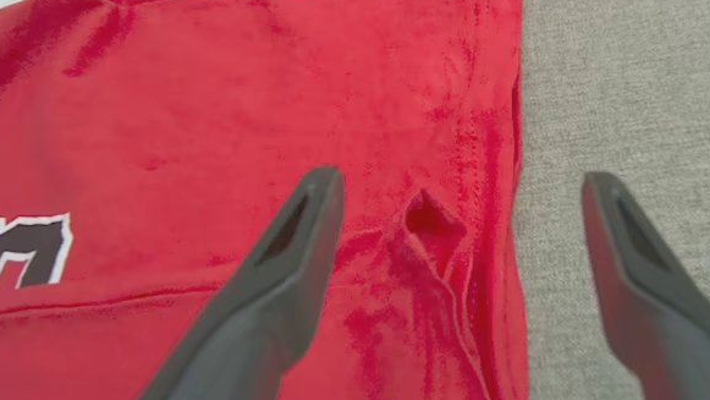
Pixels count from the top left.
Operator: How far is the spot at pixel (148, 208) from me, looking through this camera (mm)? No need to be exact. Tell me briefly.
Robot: The distance from the camera to the spot at pixel (148, 208) is 213 millimetres.
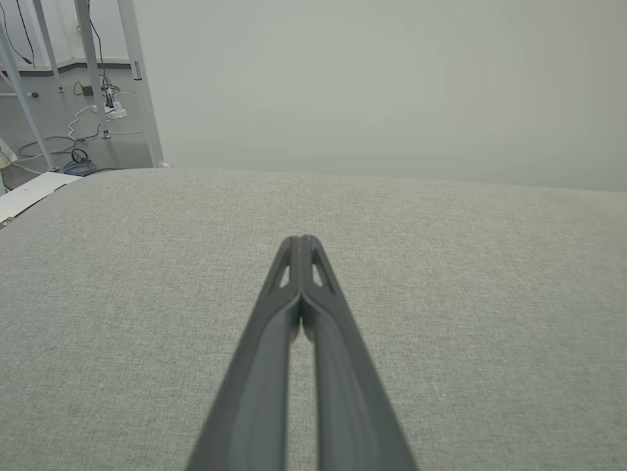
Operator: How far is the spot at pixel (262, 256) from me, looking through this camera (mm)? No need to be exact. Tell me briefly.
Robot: The distance from the camera to the spot at pixel (262, 256) is 296 millimetres.
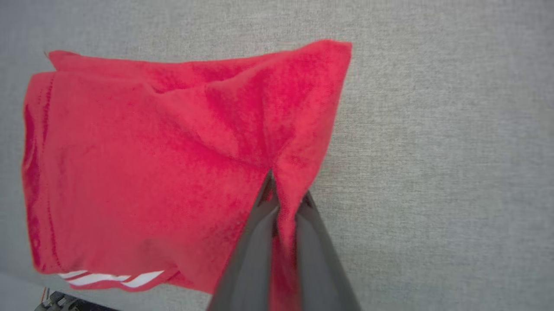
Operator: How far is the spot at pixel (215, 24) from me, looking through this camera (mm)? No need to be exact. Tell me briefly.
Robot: The distance from the camera to the spot at pixel (215, 24) is 168 millimetres.
